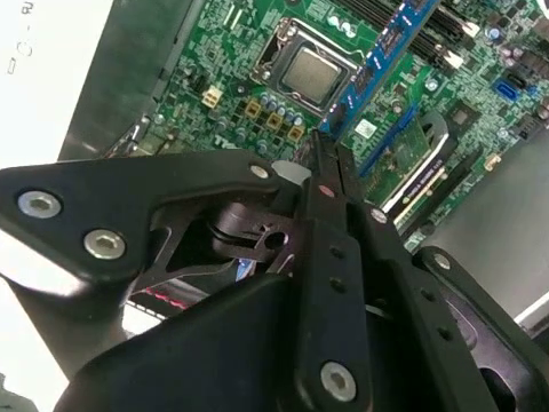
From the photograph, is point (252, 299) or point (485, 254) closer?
point (252, 299)

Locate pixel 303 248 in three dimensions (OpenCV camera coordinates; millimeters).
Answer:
(6, 9, 95)

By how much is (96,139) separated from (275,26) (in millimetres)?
140

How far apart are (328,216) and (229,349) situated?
0.053m

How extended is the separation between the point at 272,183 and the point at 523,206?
0.791 ft

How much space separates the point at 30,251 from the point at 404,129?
0.284 metres

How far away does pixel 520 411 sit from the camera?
0.310 feet

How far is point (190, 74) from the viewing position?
0.333 metres

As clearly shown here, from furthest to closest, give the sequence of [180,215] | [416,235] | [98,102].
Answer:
[416,235] → [98,102] → [180,215]

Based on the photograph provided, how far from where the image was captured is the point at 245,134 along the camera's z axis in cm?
35.3

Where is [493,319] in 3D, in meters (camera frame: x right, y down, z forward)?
(0.053, 0.028, 0.108)

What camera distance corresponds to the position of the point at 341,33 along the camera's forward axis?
0.304m

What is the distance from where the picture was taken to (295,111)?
0.339m

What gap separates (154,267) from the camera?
0.100m

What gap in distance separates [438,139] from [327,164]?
0.479 ft

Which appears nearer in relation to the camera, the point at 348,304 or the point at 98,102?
the point at 348,304

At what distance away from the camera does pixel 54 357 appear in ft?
0.222

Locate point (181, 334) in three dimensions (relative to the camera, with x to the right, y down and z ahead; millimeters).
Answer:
(-14, 20, 70)

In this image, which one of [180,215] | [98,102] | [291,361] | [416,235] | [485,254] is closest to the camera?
[291,361]

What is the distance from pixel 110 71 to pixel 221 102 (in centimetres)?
12.9

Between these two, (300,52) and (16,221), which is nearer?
(16,221)

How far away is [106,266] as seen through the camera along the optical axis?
0.233ft

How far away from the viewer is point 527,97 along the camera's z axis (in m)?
0.309
